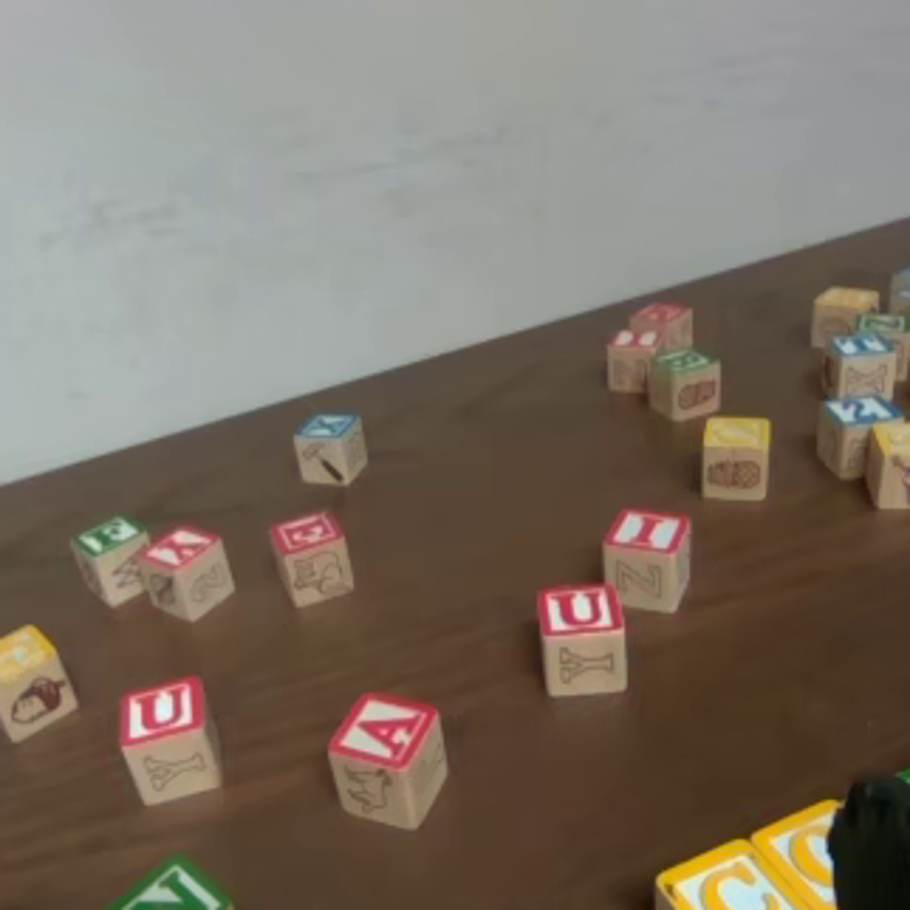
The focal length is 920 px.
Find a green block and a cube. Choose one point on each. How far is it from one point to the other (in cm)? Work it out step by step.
Green block: at (168, 908), depth ≈ 25.9 cm
Cube: at (388, 750), depth ≈ 29.7 cm
Gap in the image plane ≈ 7.2 cm
Depth gap = 29.7 - 25.9 = 3.8 cm
Distance = √(gap in the image plane² + depth gap²) = √(7.2² + 3.8²) = 8.1 cm
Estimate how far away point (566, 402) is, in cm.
56.6
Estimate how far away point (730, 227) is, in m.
0.694
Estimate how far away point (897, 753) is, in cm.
30.2
